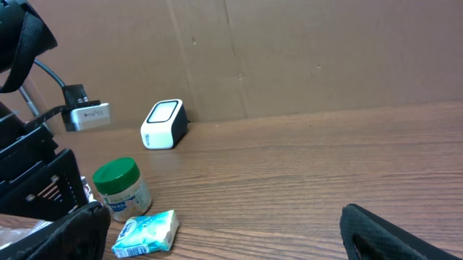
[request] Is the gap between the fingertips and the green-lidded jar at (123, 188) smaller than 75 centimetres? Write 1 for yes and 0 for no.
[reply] 1
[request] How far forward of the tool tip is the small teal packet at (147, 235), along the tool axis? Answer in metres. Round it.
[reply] 0.14
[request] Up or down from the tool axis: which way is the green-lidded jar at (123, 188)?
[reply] down
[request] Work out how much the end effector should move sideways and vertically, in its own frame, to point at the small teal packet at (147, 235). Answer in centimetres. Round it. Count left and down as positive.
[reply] +11, +18
